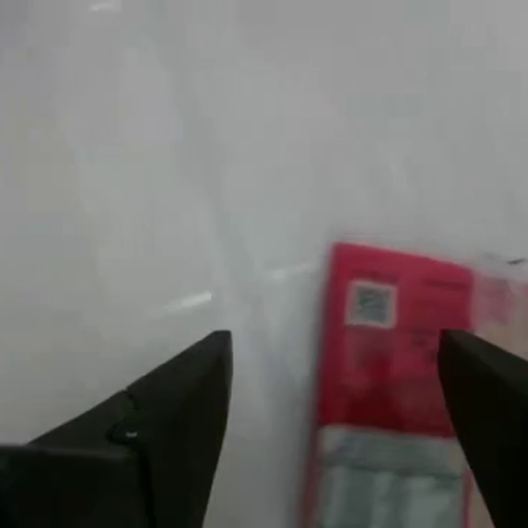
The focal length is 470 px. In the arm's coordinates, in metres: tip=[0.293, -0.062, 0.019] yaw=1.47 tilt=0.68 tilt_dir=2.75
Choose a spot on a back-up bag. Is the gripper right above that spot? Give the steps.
Back-up bag: at (404, 361)
Spot straight below the gripper: (310, 355)
Gap right in the image ≈ 0.022 m
Gap up in the image ≈ -0.002 m
Image right, in the arm's axes = (cos(yaw), sin(yaw)) = (cos(1.47), sin(1.47)) = (0.101, 0.995)
Image up, in the arm's axes = (-sin(yaw), cos(yaw)) = (-0.995, 0.101)
Move = gap right · image right + gap up · image up = 0.022 · (0.101, 0.995) + (-0.002) · (-0.995, 0.101) = (0.004, 0.022) m
New position = tip + move = (0.293, -0.062) + (0.004, 0.022) = (0.297, -0.040) m
Length of the move = √(0.004² + 0.022²) = 0.022 m
Lined up (within 0.02 m)? 0.022 ≥ 0.02, so no
